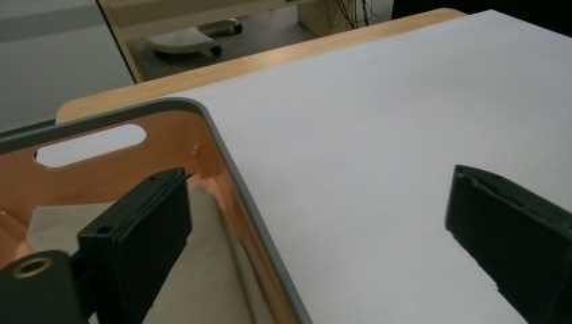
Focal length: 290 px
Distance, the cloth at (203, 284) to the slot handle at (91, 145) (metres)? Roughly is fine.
Best guess: 0.25 m.
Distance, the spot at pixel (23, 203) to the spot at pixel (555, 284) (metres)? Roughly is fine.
Best guess: 0.33 m.
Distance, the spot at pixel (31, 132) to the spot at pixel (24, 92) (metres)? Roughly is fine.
Best guess: 1.31 m.
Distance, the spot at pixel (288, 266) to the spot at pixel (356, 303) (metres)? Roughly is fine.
Best guess: 0.06 m.
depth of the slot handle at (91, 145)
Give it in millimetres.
Maybe 341 mm.
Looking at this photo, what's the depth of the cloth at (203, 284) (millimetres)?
About 194 mm.
